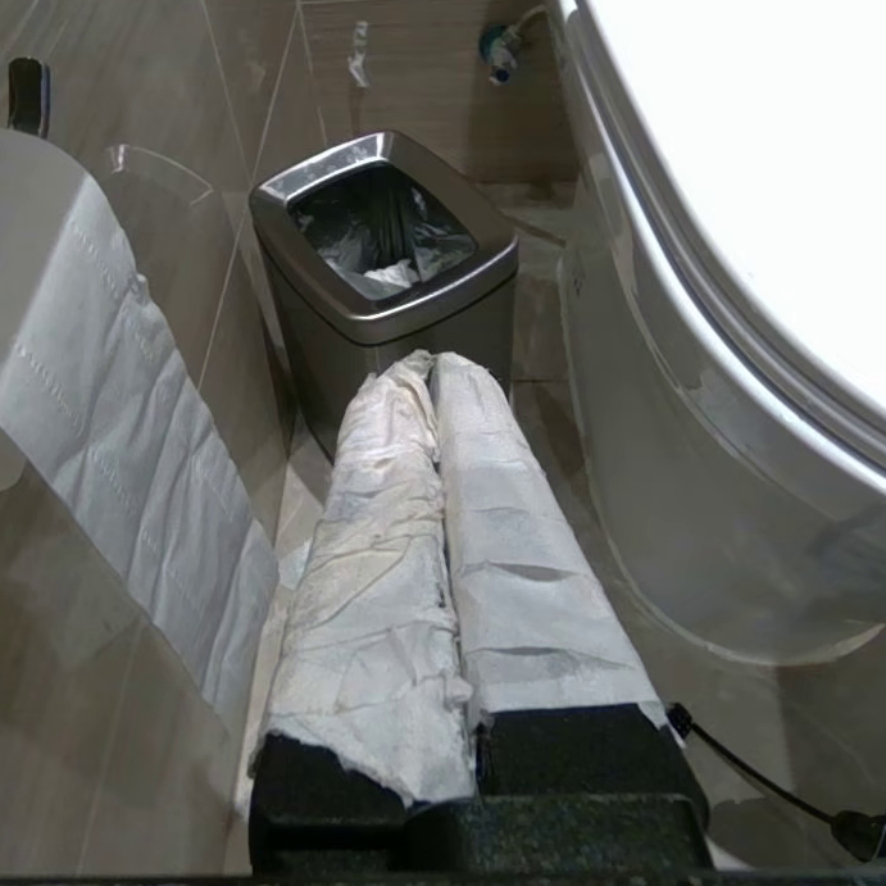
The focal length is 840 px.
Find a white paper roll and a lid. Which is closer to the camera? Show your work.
White paper roll: pixel (0, 313), depth: about 22.7 cm
Lid: pixel (371, 317), depth: about 63.9 cm
Compare the depths: 22.7 < 63.9
Closer: white paper roll
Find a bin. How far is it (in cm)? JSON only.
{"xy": [387, 242], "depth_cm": 80.1}
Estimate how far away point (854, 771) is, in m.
0.683
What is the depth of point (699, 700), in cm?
73.0
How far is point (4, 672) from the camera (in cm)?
37.7
